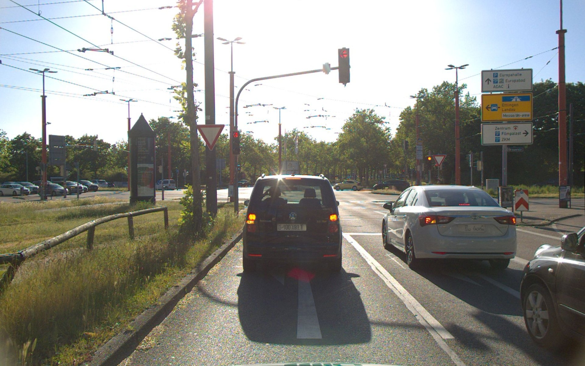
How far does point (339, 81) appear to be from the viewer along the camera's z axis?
16.9 meters

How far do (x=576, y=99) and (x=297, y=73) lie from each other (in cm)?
5781

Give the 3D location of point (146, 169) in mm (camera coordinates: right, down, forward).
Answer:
(-9174, -627, 29834)

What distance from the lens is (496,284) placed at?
745 cm

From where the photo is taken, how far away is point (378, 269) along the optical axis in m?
8.63

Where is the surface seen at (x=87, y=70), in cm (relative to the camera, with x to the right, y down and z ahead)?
(-946, -468, 2217)

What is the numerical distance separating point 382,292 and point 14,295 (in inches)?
179

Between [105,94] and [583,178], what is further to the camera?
[583,178]

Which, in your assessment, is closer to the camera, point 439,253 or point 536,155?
point 439,253

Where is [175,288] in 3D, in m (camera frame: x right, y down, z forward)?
(-1.58, 1.34, 6.37)

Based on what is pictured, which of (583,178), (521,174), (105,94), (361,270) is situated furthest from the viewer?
(521,174)

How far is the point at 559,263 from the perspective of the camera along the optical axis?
14.9 ft

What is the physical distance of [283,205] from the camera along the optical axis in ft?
31.8

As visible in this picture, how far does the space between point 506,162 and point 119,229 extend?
68.6m

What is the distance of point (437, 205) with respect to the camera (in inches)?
338

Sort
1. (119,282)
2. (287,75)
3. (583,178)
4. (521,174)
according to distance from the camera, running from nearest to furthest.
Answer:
(119,282) < (287,75) < (583,178) < (521,174)

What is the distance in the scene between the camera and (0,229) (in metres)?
15.7

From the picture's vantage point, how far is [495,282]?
7569 mm

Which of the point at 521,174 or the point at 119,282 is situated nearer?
the point at 119,282

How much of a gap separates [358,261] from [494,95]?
15968 millimetres

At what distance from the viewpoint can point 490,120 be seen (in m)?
22.4

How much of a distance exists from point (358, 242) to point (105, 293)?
7735 millimetres

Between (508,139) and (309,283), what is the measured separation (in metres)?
17.8
